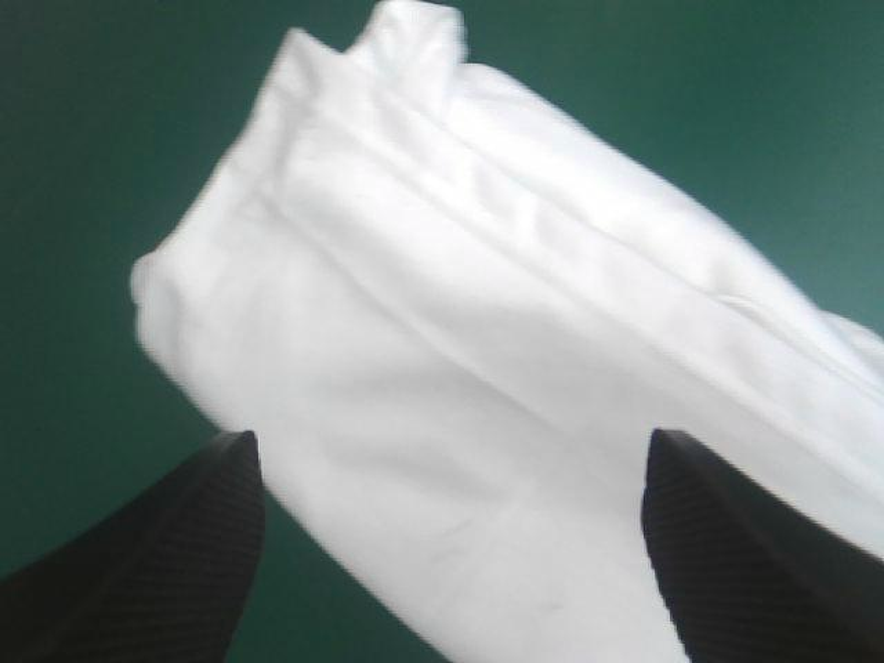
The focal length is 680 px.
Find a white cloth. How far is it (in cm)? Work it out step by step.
Location: (452, 307)
Edges: (364, 582), (669, 186)
Apparent size = sqrt((669 - 364)**2 + (582 - 186)**2) = 500 px
Real size ~ 18.2 cm
Depth = focal length * real size / apparent size = 680 * 18.2 / 500 = 24.8 cm
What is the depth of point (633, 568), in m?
0.23
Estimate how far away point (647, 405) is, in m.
0.23
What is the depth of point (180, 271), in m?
0.31
